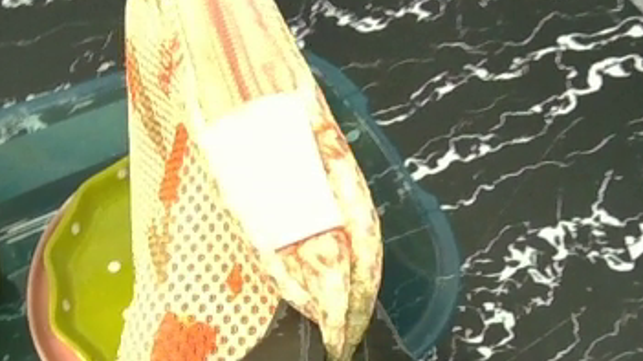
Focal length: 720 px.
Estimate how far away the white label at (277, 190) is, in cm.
11.2
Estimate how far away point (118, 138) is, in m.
0.488
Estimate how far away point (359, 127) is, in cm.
47.1
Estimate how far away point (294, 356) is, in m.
0.100
